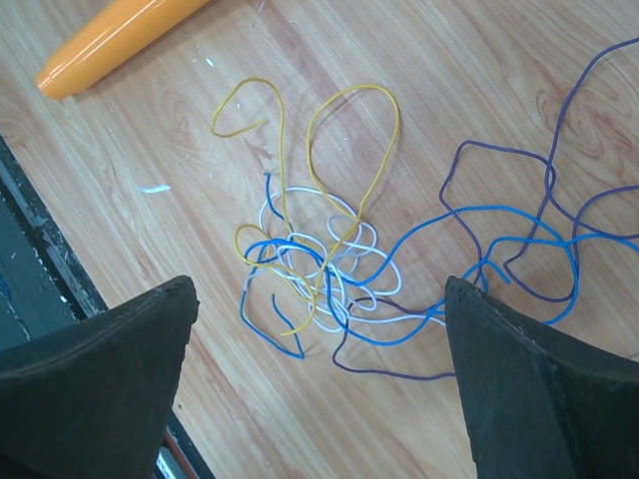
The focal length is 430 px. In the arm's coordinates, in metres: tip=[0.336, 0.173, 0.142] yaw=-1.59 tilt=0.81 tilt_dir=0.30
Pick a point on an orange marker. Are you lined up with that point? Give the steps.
Orange marker: pixel (135, 20)
Going straight down, the gripper lands at: (391, 242)
Offset right in the picture ~ -0.165 m
Offset up in the picture ~ 0.146 m
Picture right, in the arm's axes = (cos(yaw), sin(yaw)) = (cos(-1.59), sin(-1.59)) = (-0.019, -1.000)
Picture up, in the arm's axes = (-sin(yaw), cos(yaw)) = (1.000, -0.019)
Move = offset right * picture right + offset up * picture up = -0.165 * (-0.019, -1.000) + 0.146 * (1.000, -0.019) = (0.149, 0.162) m
New position = tip + move = (0.336, 0.173) + (0.149, 0.162) = (0.485, 0.335) m
Distance to move = sqrt(0.149**2 + 0.162**2) = 0.220 m
Lined up (within 0.02 m)? 0.220 >= 0.02, so no
